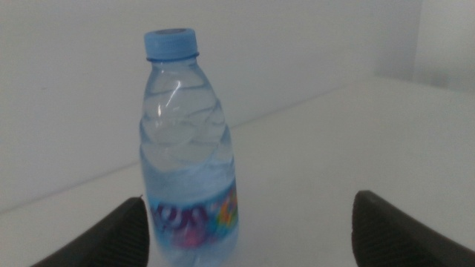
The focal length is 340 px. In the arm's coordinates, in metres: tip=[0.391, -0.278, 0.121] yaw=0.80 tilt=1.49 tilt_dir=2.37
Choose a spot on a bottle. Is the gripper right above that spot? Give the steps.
Bottle: at (187, 156)
Going straight down, the gripper lands: below the image
Offset right in the image ≈ -0.037 m
Offset up in the image ≈ 0.100 m
Image right, in the arm's axes = (cos(yaw), sin(yaw)) = (cos(0.80), sin(0.80)) = (0.697, 0.717)
Image up, in the arm's axes = (-sin(yaw), cos(yaw)) = (-0.717, 0.697)
Move = offset right × image right + offset up × image up = -0.037 × (0.697, 0.717) + 0.100 × (-0.717, 0.697) = (-0.097, 0.043) m
Goal = tip + move = (0.391, -0.278) + (-0.097, 0.043) = (0.294, -0.235) m
Distance to move = √((-0.097)² + 0.043²) = 0.106 m
Lined up (within 0.02 m)? 0.106 ≥ 0.02, so no
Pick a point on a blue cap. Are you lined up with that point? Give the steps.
Blue cap: at (171, 44)
Going straight down, the gripper lands: below the image
Offset right in the image ≈ -0.040 m
Offset up in the image ≈ 0.107 m
Image right, in the arm's axes = (cos(yaw), sin(yaw)) = (cos(0.80), sin(0.80)) = (0.697, 0.717)
Image up, in the arm's axes = (-sin(yaw), cos(yaw)) = (-0.717, 0.697)
Move = offset right × image right + offset up × image up = -0.040 × (0.697, 0.717) + 0.107 × (-0.717, 0.697) = (-0.105, 0.046) m
Goal = tip + move = (0.391, -0.278) + (-0.105, 0.046) = (0.286, -0.232) m
Distance to move = √((-0.105)² + 0.046²) = 0.115 m
Lined up (within 0.02 m)? 0.115 ≥ 0.02, so no
